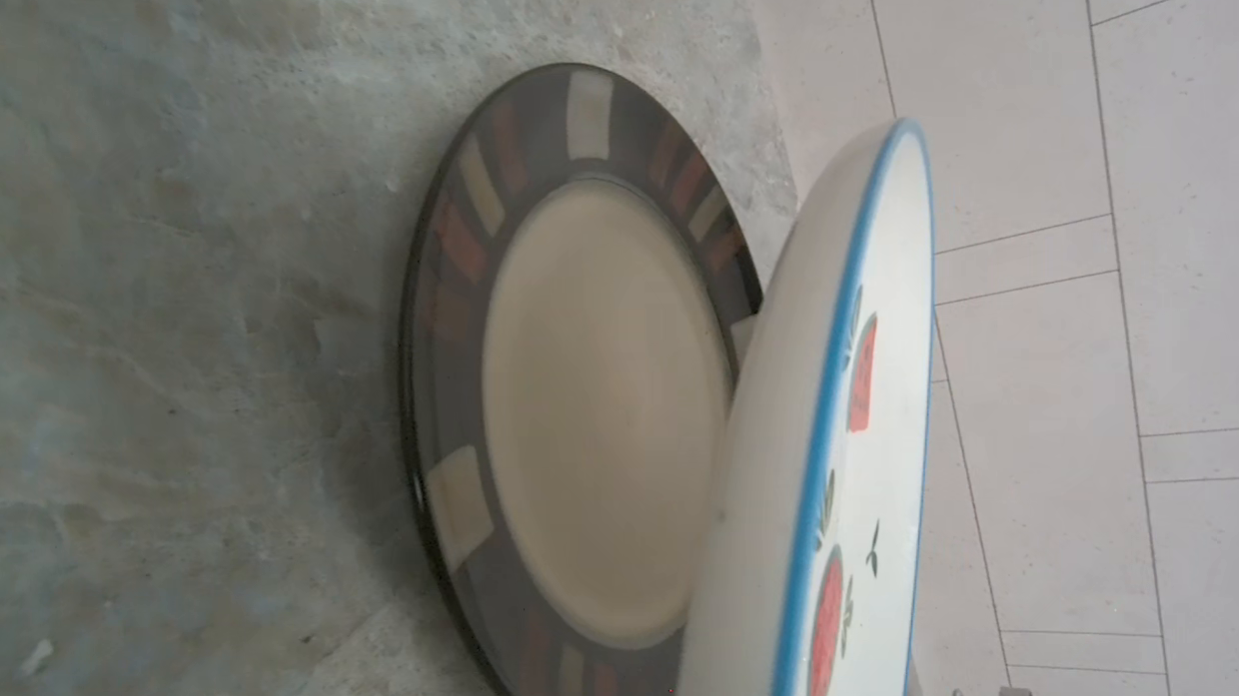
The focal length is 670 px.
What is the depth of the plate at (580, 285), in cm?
20.7
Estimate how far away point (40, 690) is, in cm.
11.3
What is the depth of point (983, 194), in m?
0.478
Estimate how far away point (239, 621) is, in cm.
14.0
